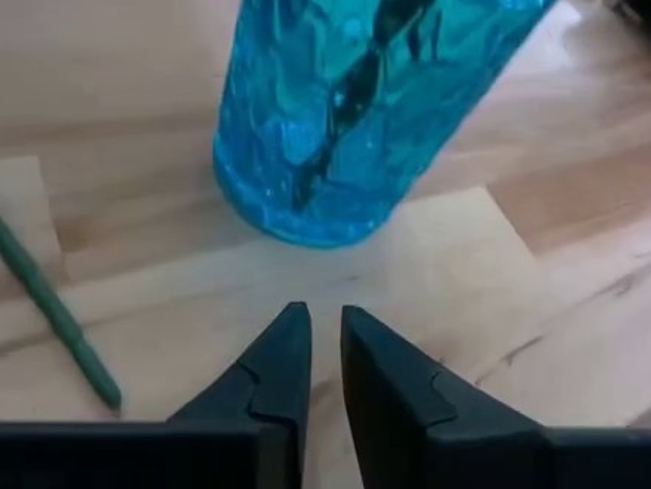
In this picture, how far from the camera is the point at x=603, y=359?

approximately 6.4 inches

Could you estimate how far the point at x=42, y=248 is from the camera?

approximately 4.7 inches

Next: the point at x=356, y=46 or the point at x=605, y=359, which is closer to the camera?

the point at x=356, y=46

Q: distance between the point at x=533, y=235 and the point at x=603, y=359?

approximately 1.9 inches

